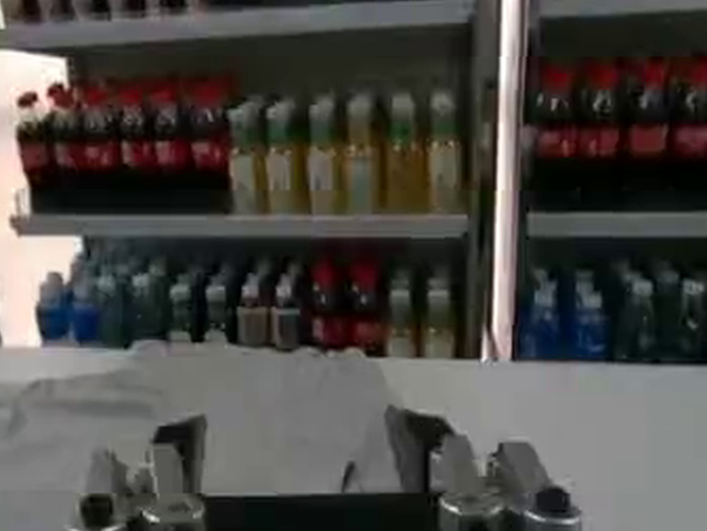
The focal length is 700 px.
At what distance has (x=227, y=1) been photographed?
125.4 cm

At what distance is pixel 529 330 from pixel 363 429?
892mm

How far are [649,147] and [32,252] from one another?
173.2 centimetres

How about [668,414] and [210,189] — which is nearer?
[668,414]

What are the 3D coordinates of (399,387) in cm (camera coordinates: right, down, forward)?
(3.0, 8.3, 47.8)

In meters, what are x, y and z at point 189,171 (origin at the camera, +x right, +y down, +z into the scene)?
(-0.313, -0.179, 1.305)

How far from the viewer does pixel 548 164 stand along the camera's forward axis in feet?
4.00

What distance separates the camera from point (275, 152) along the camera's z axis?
1.26 metres

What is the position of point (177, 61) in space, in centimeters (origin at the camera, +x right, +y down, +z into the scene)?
(-39.7, -45.5, 154.0)

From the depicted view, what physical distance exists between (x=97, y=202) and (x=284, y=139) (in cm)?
39.9

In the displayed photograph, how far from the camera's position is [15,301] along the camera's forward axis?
7.006 feet

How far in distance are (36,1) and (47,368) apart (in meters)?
1.04

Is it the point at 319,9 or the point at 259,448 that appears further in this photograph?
the point at 319,9

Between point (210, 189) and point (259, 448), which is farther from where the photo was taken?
point (210, 189)

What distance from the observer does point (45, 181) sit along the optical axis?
4.431 ft

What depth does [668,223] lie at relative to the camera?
1163 millimetres

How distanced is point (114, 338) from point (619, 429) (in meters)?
1.15

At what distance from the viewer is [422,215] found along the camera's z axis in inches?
48.86

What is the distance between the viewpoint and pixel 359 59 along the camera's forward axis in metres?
1.52

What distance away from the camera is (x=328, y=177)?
1259 millimetres

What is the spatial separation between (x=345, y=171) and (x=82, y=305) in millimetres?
601
